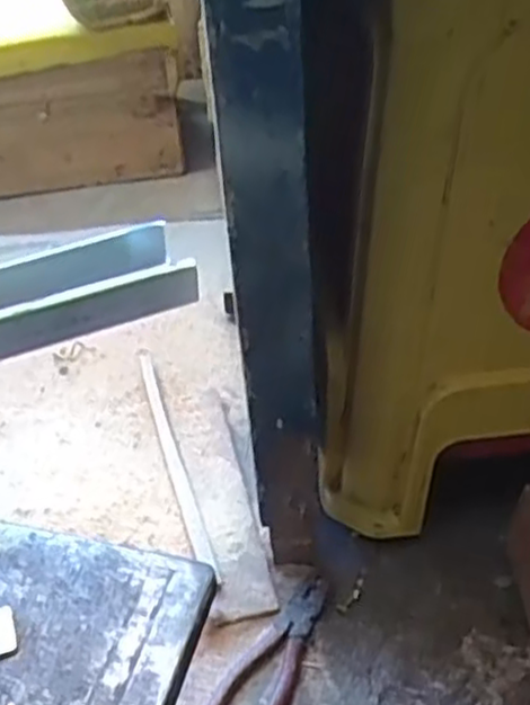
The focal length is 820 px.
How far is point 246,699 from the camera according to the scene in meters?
0.63

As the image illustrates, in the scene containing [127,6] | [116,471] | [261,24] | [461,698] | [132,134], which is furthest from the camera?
[132,134]

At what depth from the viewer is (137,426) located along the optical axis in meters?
0.85

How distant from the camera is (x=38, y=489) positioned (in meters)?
0.78

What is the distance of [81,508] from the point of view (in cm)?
76.2

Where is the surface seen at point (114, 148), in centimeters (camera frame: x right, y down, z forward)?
(-27.2, -36.7, 149.7)

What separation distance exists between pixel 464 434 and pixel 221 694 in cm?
28.5

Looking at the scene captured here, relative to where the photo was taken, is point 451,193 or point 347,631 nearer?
point 451,193

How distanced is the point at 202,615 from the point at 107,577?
58 mm

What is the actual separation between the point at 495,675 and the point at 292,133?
1.448 ft

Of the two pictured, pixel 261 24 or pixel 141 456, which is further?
pixel 141 456

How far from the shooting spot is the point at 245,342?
572 millimetres

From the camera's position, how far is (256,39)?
45.1cm

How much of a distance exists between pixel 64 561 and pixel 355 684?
30.3 cm

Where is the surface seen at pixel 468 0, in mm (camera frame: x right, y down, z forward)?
(116, -201, 491)

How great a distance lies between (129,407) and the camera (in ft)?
2.88

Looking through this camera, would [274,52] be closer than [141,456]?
Yes

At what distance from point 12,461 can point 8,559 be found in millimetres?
386

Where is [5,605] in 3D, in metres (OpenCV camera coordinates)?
(-0.137, 0.133, 0.419)

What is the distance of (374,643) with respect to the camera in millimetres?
666

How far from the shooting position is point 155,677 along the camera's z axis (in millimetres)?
391

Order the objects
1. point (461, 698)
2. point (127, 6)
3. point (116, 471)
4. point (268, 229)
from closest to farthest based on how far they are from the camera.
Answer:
point (268, 229) < point (461, 698) < point (116, 471) < point (127, 6)

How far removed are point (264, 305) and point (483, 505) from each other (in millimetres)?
330
